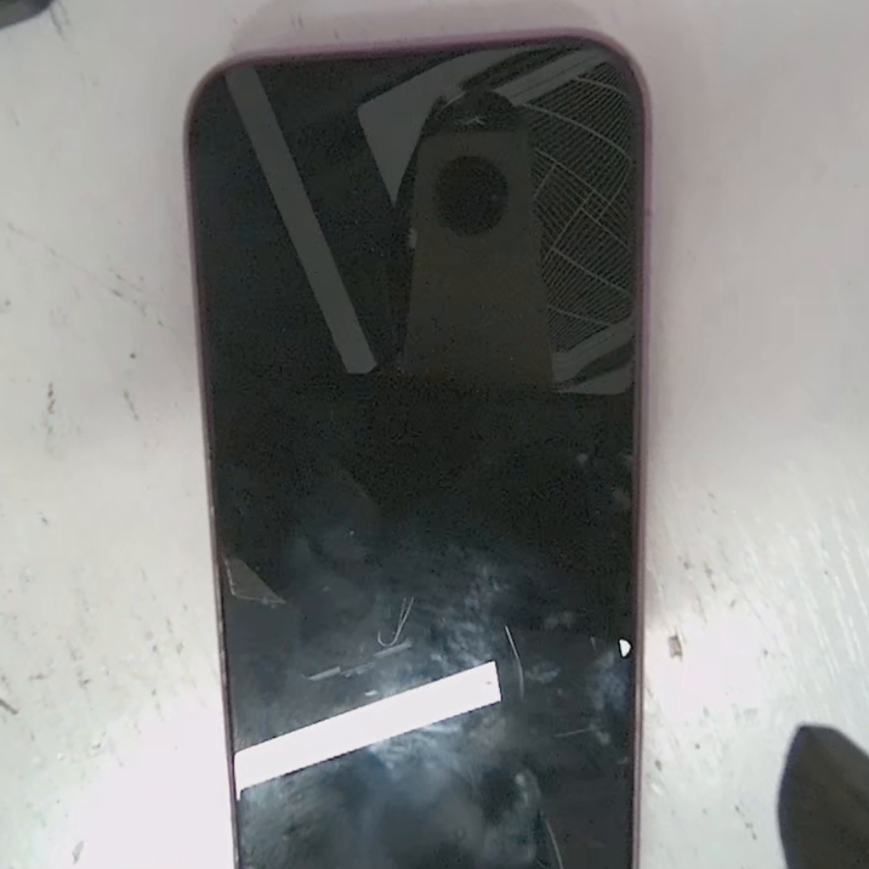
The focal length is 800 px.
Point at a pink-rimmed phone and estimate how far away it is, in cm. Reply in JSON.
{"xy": [415, 499], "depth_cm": 13.2}
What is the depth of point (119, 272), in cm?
14.1
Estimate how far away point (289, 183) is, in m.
0.127
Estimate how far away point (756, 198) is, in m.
0.126
